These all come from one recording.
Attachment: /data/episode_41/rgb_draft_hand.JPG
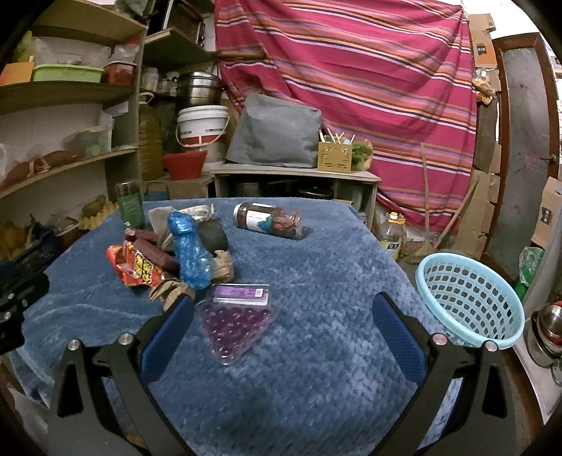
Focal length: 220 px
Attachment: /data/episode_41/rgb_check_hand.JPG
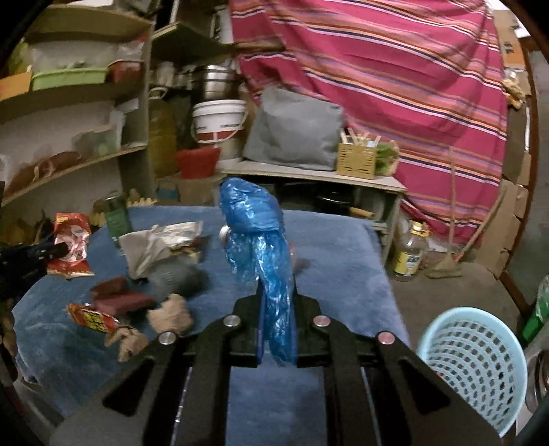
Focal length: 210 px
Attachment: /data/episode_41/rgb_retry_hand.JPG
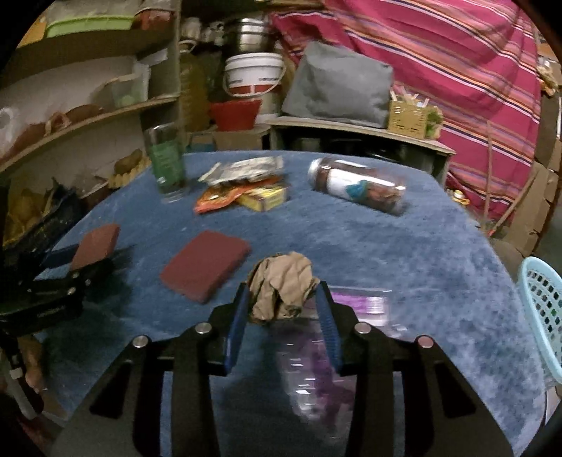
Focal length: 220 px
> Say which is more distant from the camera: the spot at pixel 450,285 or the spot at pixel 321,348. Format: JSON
{"answer": "spot at pixel 450,285"}
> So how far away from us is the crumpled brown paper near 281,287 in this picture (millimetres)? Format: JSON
{"answer_mm": 115}
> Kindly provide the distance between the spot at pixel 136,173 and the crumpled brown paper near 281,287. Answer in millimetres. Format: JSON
{"answer_mm": 833}
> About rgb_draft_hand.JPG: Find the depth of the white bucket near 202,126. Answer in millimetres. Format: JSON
{"answer_mm": 993}
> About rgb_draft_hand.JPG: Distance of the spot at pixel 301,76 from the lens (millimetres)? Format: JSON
{"answer_mm": 1039}
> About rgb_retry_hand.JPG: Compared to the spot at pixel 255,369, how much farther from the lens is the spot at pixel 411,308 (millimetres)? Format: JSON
{"answer_mm": 32}
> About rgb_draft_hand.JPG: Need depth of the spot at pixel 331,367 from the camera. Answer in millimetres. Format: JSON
{"answer_mm": 170}
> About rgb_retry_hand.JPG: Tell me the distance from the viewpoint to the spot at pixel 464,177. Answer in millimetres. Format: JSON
{"answer_mm": 952}
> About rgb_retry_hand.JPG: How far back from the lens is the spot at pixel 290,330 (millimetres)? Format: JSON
{"answer_mm": 142}
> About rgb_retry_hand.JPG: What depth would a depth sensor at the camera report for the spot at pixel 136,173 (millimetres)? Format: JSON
{"answer_mm": 676}
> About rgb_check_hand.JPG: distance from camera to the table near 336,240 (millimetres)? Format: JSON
{"answer_mm": 423}
